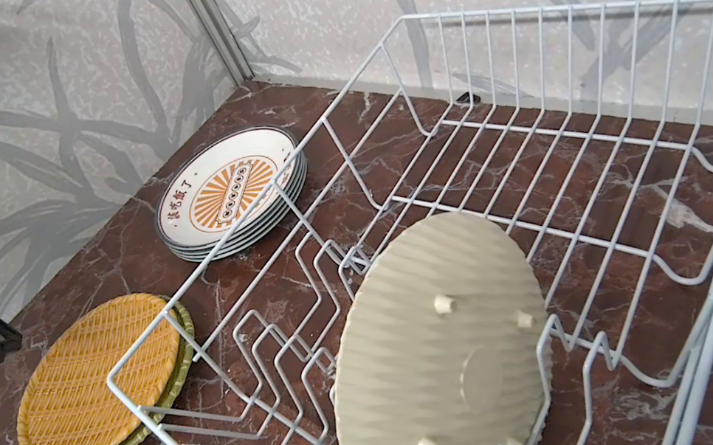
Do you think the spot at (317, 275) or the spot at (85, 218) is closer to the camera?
spot at (317, 275)
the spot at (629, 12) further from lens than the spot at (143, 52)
No.
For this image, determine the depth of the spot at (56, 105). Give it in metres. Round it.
0.71
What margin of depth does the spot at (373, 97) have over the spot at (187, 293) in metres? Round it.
0.12
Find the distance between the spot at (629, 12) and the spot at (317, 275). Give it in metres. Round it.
0.38
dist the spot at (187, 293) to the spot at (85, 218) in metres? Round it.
0.33
